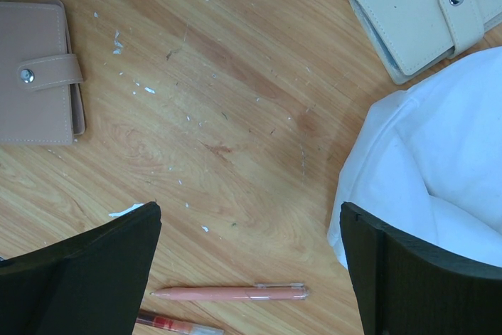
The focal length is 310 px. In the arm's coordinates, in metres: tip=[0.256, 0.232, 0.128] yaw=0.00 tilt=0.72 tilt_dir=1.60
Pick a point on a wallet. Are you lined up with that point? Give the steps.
Wallet: pixel (28, 76)
Where the gripper would land, going straight down: (259, 173)
Offset right in the image ≈ -0.171 m
Offset up in the image ≈ 0.077 m
Image right, in the arm's axes = (cos(yaw), sin(yaw)) = (cos(0.00), sin(0.00)) = (1.000, 0.000)
Image up, in the arm's axes = (-sin(yaw), cos(yaw)) = (0.000, 1.000)
Move = offset right × image right + offset up × image up = -0.171 × (1.000, 0.000) + 0.077 × (0.000, 1.000) = (-0.171, 0.077) m
New position = tip + move = (0.256, 0.232) + (-0.171, 0.077) = (0.085, 0.309) m
Distance to move = √((-0.171)² + 0.077²) = 0.188 m
Lined up (within 0.02 m)? 0.188 ≥ 0.02, so no
